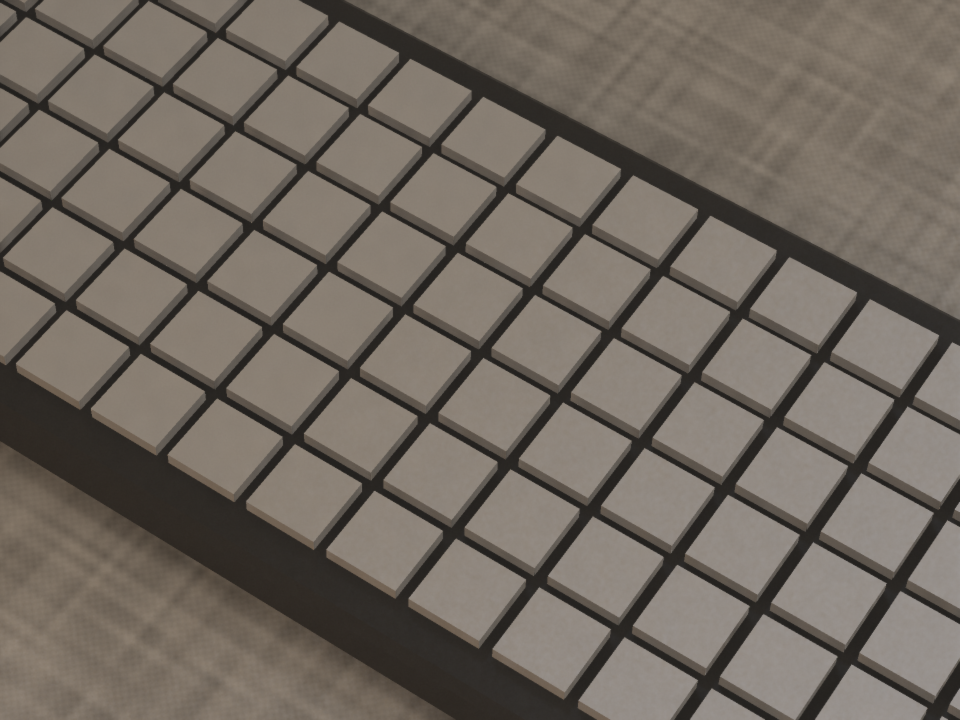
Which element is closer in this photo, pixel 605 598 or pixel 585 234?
pixel 605 598

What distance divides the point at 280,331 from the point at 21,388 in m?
0.053

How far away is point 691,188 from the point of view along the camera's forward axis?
55.9 centimetres

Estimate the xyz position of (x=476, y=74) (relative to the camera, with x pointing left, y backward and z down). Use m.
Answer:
(0.001, -0.576, -0.062)

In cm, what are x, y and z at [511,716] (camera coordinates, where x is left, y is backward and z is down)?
(-0.6, -48.8, 6.6)

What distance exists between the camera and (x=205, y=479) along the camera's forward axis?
1.682 feet

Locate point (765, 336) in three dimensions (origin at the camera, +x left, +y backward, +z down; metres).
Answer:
(-0.058, -0.534, -0.005)

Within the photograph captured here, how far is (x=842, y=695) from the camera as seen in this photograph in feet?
1.600

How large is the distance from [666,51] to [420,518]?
5.77 inches

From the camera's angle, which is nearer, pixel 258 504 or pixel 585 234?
pixel 258 504

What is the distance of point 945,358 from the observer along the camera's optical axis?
1.744ft

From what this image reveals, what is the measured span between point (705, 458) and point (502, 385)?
43 millimetres

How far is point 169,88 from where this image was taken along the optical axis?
572mm

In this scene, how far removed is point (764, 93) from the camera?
23.35 inches

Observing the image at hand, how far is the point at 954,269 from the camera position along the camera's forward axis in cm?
56.6

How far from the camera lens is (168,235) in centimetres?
54.5

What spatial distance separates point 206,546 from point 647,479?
0.086 meters

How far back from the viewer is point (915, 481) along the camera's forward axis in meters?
0.515

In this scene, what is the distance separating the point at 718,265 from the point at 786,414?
0.126ft
